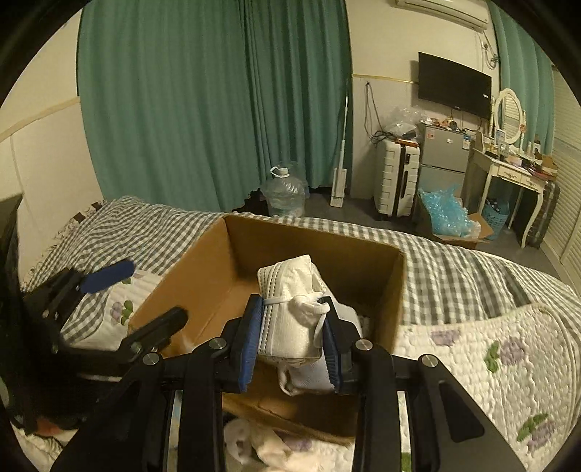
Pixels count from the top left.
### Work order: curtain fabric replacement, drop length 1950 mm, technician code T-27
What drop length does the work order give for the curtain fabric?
1950 mm

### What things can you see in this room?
There is an open brown box on a bed with checked and floral fabric, a white bundle, green curtains, a television, a small fridge and a dressing table with a mirror.

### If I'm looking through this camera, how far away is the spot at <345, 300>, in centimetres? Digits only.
28.2

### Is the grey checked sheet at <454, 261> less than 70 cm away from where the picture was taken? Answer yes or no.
yes

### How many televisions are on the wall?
One

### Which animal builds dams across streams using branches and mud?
The beaver

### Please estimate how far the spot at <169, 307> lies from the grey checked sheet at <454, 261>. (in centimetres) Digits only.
44.1

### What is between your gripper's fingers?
A rolled-up white cloth bundle is between them.

